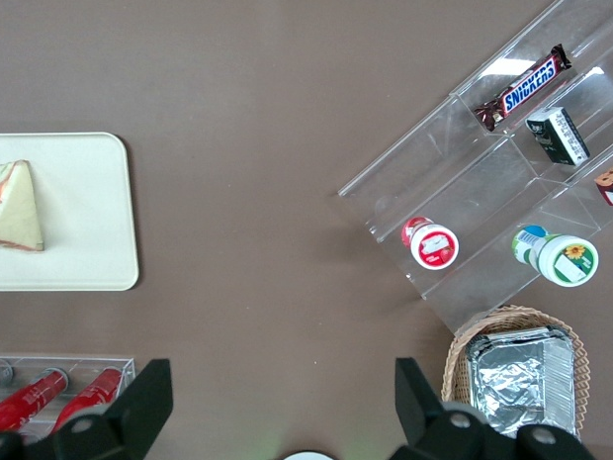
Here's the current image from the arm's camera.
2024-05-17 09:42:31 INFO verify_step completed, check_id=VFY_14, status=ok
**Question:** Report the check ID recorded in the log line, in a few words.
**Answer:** VFY_14

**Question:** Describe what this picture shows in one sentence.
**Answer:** A robot gripper's view looks down on a brown tabletop with a white tray holding a sandwich, red cans in a clear bin, a clear divided organizer of packaged items, and a foil-wrapped item in a basket.

**Question:** Compute the depth of the tray at pixel 87,209 in camera coordinates.
**Answer:** Around 25.1 inches

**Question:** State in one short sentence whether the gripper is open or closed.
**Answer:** The gripper is open.

**Question:** Find out if the surface at 259,129 is farther than 40 inches from the camera
Answer yes or no.
**Answer:** No

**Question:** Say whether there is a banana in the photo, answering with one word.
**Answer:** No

**Question:** how far between the tray at pixel 87,209 and the surface at 293,288
**Answer:** Around 14.0 inches

**Question:** Tell me which of the surface at 368,104 and the surface at 239,432 is more distant from the lens.
**Answer:** The surface at 239,432

